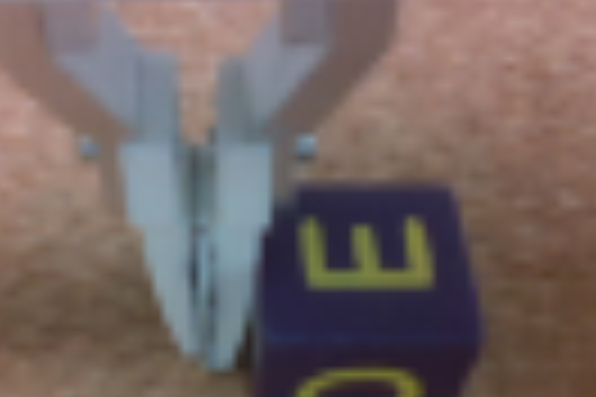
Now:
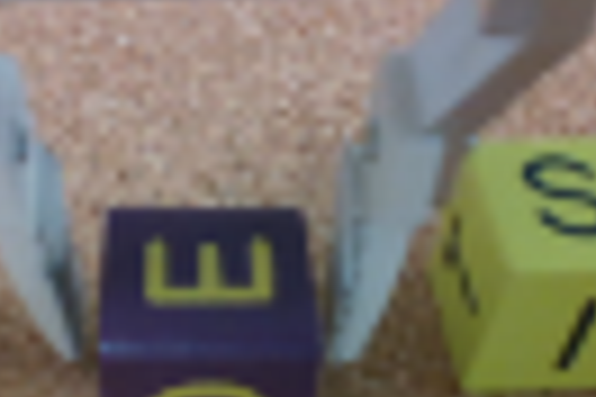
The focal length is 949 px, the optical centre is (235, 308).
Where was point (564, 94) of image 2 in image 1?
out of view
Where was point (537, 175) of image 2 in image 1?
out of view
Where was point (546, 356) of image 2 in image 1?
out of view
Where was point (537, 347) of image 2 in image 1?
out of view
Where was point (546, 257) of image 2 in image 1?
out of view
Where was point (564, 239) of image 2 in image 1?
out of view
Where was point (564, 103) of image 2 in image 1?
out of view
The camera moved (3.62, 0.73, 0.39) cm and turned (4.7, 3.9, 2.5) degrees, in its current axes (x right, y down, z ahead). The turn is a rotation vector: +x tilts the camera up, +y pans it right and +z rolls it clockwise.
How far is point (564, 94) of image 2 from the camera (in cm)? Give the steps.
Same point in image 1: out of view, so can't triangulate
Estimated depth ≈ 24.6 cm
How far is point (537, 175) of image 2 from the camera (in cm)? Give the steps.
Same point in image 1: out of view, so can't triangulate
Estimated depth ≈ 17.3 cm
